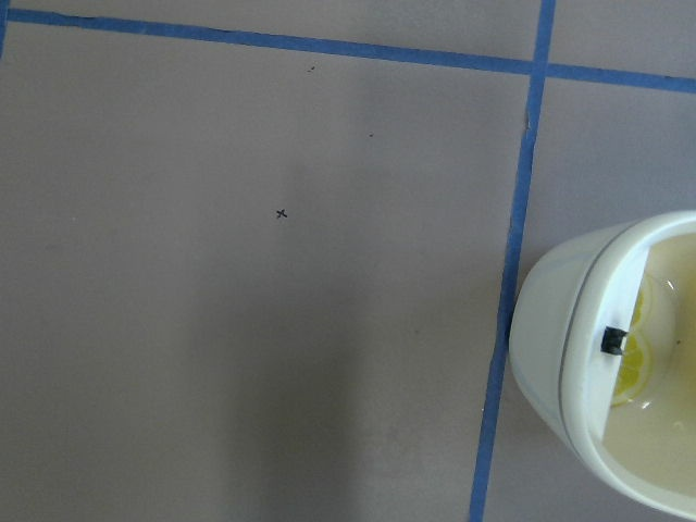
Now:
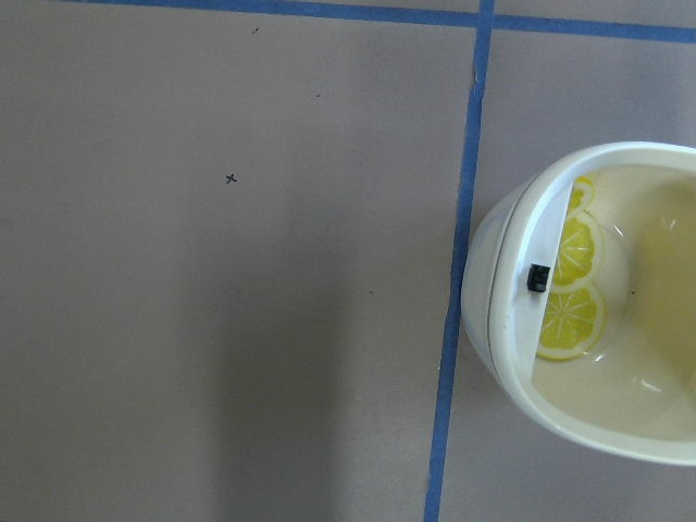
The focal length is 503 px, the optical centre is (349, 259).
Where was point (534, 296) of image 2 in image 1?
[608, 358]
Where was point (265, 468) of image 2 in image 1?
[305, 504]
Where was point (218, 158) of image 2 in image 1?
[269, 193]
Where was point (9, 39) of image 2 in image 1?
[64, 67]
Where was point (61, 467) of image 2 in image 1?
[98, 495]
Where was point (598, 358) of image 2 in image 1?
[644, 406]
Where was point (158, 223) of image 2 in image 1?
[207, 255]
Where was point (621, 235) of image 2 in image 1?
[672, 288]
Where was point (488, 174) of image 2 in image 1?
[538, 219]
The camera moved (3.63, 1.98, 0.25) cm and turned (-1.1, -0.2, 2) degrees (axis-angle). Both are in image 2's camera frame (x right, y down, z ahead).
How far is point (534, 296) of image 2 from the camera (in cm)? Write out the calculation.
Match in image 1: (608, 358)
Lens distortion: small
With the camera's turn undone = (608, 358) rotated by (1.1, 0.2, -2) degrees = (612, 339)
Shift in x = 612 - 534 = 78 px
Pixels from centre = 612 - 349 = 263 px
Depth = (focal length * move right - pixels from centre * move ahead) / shift = (503 * 3.63 - 263 * 0.25) / 78 = (1825.89 - 65.75) / 78 = 1760.14 / 78 = 22.6 cm
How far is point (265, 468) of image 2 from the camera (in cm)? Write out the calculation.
Match in image 1: (305, 504)
Lens distortion: small
With the camera's turn undone = (305, 504) rotated by (1.1, 0.2, -2) degrees = (315, 493)
Shift in x = 315 - 265 = 50 px
Pixels from centre = 315 - 349 = -34 px
Depth = (focal length * move right - pixels from centre * move ahead) / shift = (503 * 3.63 - (-34) * 0.25) / 50 = (1825.89 - (-8.5)) / 50 = 1834.39 / 50 = 36.7 cm
